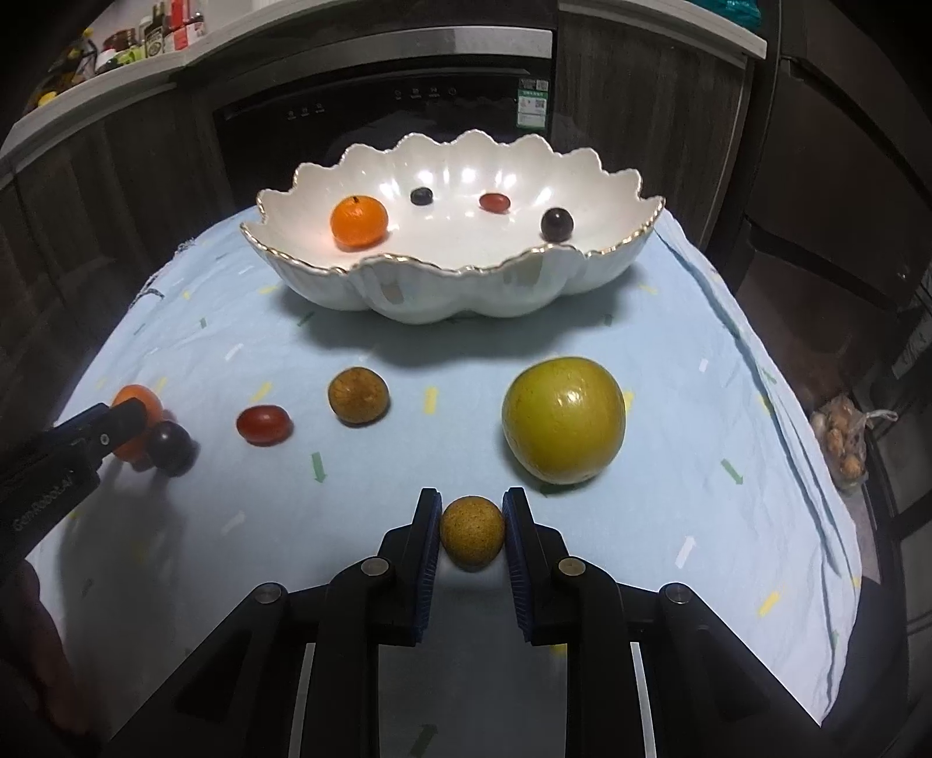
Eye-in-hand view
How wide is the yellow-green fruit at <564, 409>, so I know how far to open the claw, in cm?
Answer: approximately 4.4 cm
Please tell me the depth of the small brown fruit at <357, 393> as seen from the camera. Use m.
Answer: approximately 0.151 m
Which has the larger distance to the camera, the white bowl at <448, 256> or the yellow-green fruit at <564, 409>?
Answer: the white bowl
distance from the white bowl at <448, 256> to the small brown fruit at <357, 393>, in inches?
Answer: approximately 5.4 in
